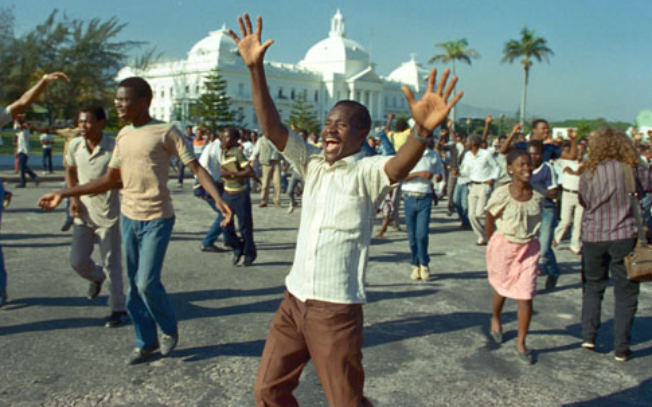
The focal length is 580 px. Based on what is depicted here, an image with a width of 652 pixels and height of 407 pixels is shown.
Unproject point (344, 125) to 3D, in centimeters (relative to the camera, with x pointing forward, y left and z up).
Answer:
(258, -8, 35)

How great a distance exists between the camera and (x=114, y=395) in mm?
3588

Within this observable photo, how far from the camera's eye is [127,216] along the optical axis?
4173 mm

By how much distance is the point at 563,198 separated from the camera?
9135mm

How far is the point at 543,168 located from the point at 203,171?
4862 millimetres

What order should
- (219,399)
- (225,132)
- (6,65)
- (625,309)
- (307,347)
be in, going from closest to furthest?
(307,347)
(219,399)
(625,309)
(225,132)
(6,65)

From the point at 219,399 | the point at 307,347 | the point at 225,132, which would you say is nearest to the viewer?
the point at 307,347

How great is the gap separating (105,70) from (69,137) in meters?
31.9

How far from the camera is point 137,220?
4.10 m

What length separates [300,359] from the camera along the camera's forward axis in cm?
265

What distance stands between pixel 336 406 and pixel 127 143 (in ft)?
8.53

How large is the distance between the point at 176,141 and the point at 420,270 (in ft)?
12.5

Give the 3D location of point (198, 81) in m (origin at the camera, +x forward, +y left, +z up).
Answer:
(72.36, 16.13, 15.45)

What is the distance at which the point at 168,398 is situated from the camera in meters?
3.59

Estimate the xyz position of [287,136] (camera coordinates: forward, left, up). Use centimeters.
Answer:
(277, 19, 32)

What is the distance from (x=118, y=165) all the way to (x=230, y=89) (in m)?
76.5

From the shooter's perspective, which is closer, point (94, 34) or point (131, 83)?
point (131, 83)

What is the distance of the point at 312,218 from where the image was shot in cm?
270

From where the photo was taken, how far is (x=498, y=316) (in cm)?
496

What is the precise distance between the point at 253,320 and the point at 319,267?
2.78 meters

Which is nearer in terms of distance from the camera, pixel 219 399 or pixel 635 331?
pixel 219 399

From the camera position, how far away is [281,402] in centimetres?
258
